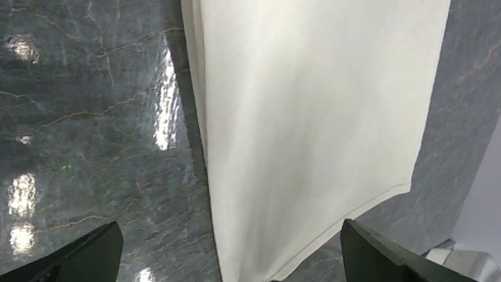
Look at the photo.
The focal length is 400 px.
> Moving forward 200 millimetres along where it's aimed, does the hand stay short of the cloth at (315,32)?
no
> If you want to line up with the cloth, is it a left or a right move?
right
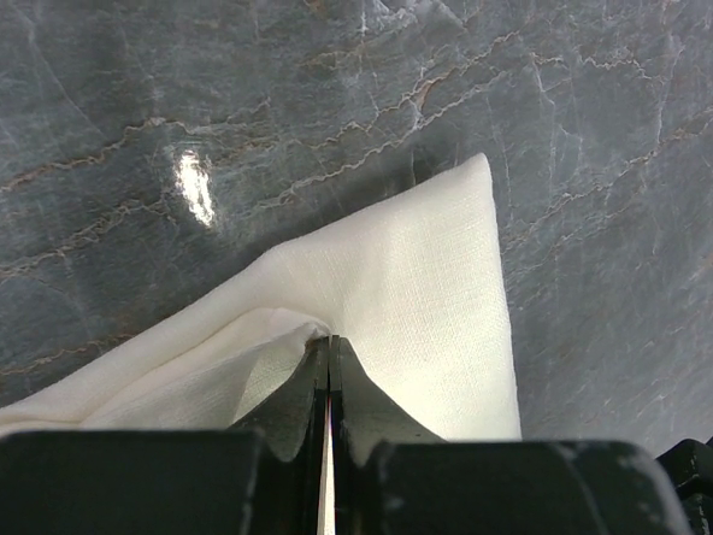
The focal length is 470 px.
> Moving forward 8.3 millimetres along where it's aimed, does the hand stay short of the cloth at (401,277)?
yes
> If you want to line up with the cloth, is it a left or a right move?
right
